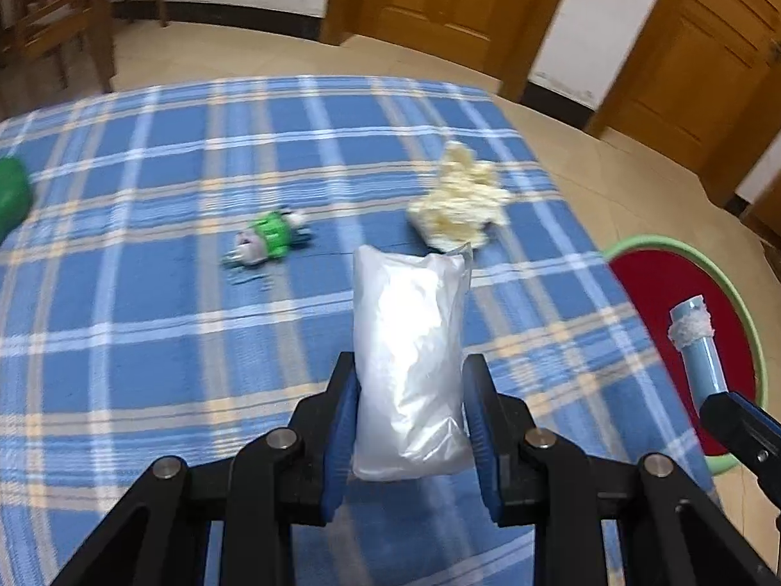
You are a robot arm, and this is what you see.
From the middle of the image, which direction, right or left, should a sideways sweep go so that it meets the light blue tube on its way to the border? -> right
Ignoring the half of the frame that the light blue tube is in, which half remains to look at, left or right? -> left
